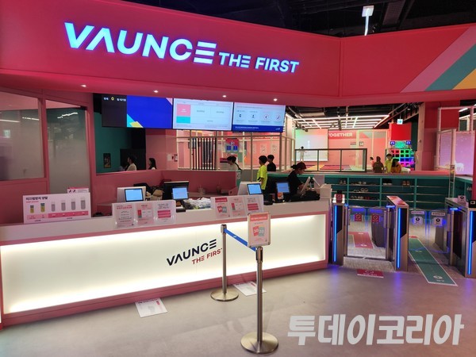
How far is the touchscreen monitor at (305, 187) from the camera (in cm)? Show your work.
Endpoints: (310, 178), (298, 193)
True span ~ 31.9 cm
Apparent span = sqrt((310 - 298)**2 + (193 - 178)**2) = 19 px
Focal length ~ 320 px
Depth = focal length * true span / apparent span = 320 * 31.9 / 19 = 537.3 cm
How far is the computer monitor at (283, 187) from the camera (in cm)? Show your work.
Endpoints: (276, 187), (289, 187)
True span ~ 19.9 cm
Apparent span = 289 - 276 = 13 px
Depth = focal length * true span / apparent span = 320 * 19.9 / 13 = 489.8 cm
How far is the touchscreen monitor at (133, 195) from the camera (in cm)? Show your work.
Endpoints: (124, 194), (144, 194)
True span ~ 27.4 cm
Apparent span = 144 - 124 = 20 px
Depth = focal length * true span / apparent span = 320 * 27.4 / 20 = 438.4 cm
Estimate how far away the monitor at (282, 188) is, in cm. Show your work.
Endpoints: (276, 187), (289, 187)
True span ~ 19.9 cm
Apparent span = 289 - 276 = 13 px
Depth = focal length * true span / apparent span = 320 * 19.9 / 13 = 489.8 cm
